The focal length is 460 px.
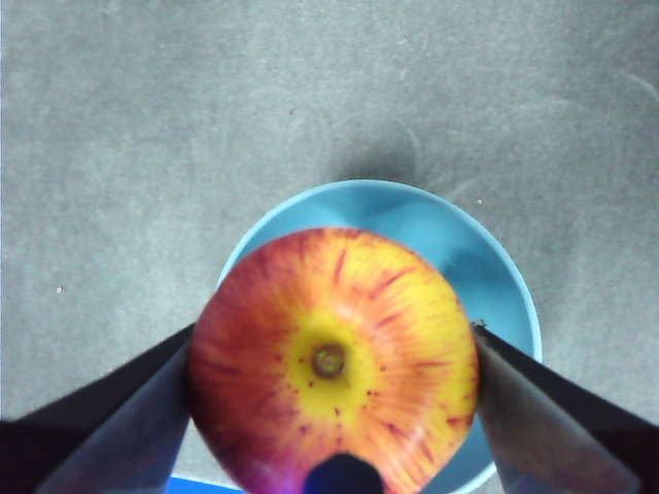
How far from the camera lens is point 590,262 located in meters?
0.203

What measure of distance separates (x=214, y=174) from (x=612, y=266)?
19.4 centimetres

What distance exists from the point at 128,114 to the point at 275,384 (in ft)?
0.707

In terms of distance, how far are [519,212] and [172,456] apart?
0.557ft

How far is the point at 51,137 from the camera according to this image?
26.7 cm

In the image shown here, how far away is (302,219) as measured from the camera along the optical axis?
190 millimetres

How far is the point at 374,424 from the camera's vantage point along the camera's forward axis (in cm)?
9.2

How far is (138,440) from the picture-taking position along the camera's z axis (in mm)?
91

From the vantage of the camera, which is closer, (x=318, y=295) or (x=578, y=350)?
(x=318, y=295)

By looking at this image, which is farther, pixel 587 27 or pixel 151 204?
pixel 151 204

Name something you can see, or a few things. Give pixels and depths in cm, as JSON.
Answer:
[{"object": "light blue bowl", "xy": [453, 248], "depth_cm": 19.1}, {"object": "apple", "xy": [330, 355], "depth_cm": 9.6}]

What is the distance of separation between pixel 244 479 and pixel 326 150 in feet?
0.546

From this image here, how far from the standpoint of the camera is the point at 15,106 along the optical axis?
0.273 m

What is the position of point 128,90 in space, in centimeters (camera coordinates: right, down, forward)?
(-11.5, -8.5, 25.5)

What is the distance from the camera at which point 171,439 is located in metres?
0.106

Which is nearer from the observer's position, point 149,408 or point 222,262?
point 149,408

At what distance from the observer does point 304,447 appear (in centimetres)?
9.1

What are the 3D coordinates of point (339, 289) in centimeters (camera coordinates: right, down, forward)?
(0.0, 0.9, 9.8)
